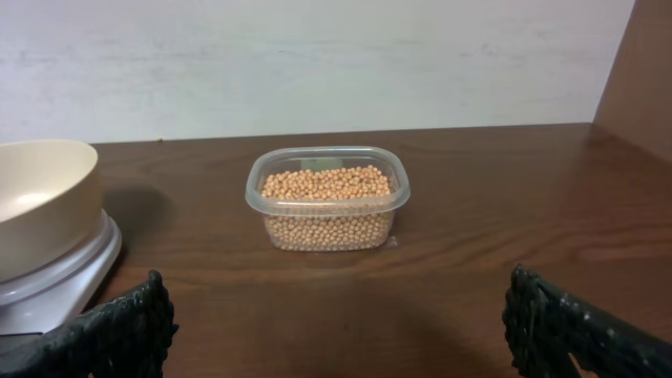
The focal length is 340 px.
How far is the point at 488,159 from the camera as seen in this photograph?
0.522 meters

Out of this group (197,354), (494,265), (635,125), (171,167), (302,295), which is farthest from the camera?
(635,125)

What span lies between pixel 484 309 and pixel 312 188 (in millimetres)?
188

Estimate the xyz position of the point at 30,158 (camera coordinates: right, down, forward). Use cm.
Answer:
(-30.7, -3.0, 34.3)

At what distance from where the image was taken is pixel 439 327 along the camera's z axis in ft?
0.889

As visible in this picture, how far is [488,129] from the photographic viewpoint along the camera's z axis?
24.34 inches

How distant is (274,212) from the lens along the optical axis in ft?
0.994

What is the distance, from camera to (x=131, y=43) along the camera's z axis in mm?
512

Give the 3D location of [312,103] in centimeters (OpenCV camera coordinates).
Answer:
(-3.5, -14.3, 58.5)

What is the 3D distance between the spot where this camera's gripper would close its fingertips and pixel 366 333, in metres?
0.192

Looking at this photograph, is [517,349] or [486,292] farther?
[486,292]

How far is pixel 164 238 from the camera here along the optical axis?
37.1 cm

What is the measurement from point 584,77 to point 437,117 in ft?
0.882

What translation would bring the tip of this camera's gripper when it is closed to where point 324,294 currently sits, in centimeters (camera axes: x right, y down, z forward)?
(-0.7, 6.0, 20.6)

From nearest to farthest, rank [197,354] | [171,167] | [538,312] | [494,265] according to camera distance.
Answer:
[538,312]
[197,354]
[494,265]
[171,167]

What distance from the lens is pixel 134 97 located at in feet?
1.808

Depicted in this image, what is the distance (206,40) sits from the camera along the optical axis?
1.706ft

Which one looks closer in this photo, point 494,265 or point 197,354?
point 197,354

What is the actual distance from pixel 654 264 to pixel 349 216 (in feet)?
0.991

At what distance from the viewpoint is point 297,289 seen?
0.308 metres

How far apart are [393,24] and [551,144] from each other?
327 millimetres

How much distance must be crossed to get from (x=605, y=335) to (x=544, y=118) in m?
0.692

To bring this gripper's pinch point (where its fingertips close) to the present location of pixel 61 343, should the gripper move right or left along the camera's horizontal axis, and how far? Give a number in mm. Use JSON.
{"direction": "left", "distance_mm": 51}

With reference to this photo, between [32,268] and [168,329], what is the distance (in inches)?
10.07

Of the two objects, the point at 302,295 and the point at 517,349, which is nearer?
the point at 517,349

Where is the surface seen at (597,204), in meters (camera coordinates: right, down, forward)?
(0.326, 0.021, 0.415)

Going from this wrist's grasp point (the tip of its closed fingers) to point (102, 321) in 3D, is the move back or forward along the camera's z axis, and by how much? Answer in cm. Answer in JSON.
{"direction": "back", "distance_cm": 2.1}
